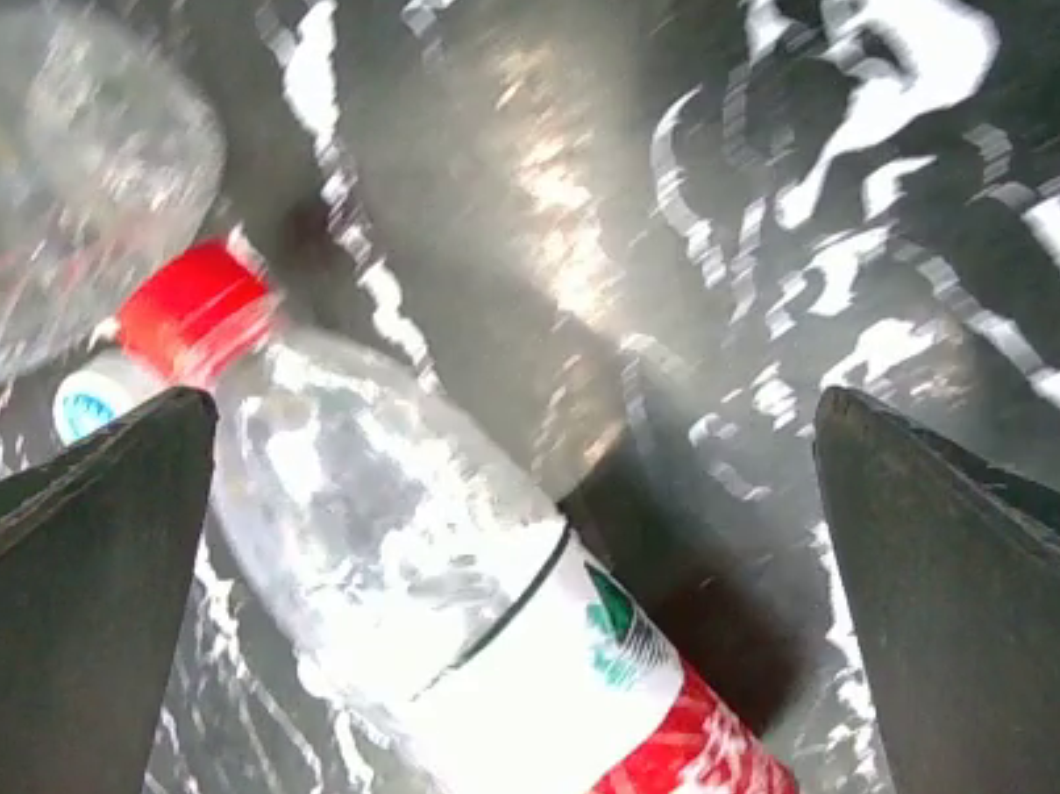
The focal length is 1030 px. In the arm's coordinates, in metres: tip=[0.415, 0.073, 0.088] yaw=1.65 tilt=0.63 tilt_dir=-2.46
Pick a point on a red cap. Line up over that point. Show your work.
Red cap: pixel (201, 311)
Spot straight below the gripper: (664, 250)
Offset right in the picture ≈ -0.085 m
Offset up in the picture ≈ -0.009 m
Picture right, in the arm's axes = (cos(yaw), sin(yaw)) = (cos(1.65), sin(1.65)) = (-0.079, 0.997)
Picture up, in the arm's axes = (-sin(yaw), cos(yaw)) = (-0.997, -0.079)
Move = offset right × picture right + offset up × picture up = -0.085 × (-0.079, 0.997) + (-0.009) × (-0.997, -0.079) = (0.016, -0.084) m
Goal = tip + move = (0.415, 0.073) + (0.016, -0.084) = (0.431, -0.011) m
Distance to move = √(0.016² + (-0.084)²) = 0.086 m
Lined up before the move (within 0.02 m)? 0.086 ≥ 0.02, so no
